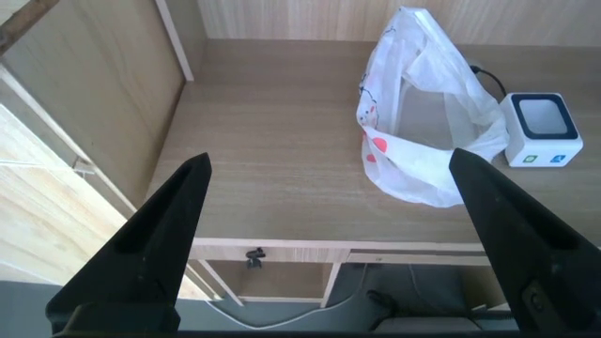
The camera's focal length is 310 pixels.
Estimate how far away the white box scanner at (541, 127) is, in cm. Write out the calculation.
True size ≈ 12.0 cm
Opposite edges: (541, 93), (541, 166)
Size in pixels = 166 − 93 = 73 px
Depth = focal length × true size / size in pixels = 310 × 12.0 / 73 = 51.0 cm
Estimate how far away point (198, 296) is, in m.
0.940
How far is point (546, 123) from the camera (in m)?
0.482
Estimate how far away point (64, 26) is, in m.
0.329
